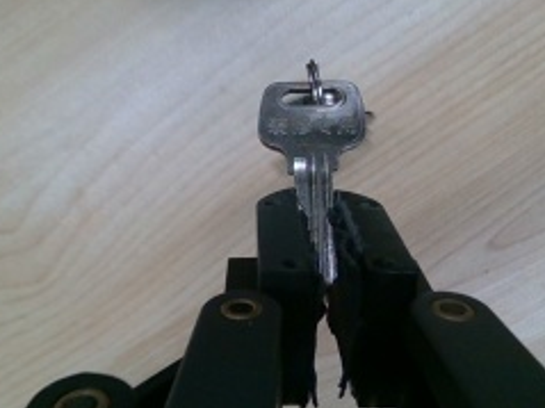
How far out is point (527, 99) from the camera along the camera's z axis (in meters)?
0.20

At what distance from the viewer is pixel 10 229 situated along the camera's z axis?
215 millimetres

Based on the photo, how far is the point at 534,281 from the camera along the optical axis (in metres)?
0.21

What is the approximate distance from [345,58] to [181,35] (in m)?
0.07

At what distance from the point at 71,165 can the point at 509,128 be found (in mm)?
183

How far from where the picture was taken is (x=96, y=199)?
0.21m

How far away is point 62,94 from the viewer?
0.21m

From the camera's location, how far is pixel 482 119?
20.4cm

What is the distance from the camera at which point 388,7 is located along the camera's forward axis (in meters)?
0.20

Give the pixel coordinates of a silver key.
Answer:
(308, 144)

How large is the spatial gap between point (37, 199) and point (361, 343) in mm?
177

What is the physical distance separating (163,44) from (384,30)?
0.09 m

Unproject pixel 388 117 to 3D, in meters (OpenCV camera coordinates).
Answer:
(0.048, -0.035, 0.205)

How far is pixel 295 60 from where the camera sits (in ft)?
0.67

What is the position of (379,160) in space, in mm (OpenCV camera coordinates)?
(44, -18, 206)
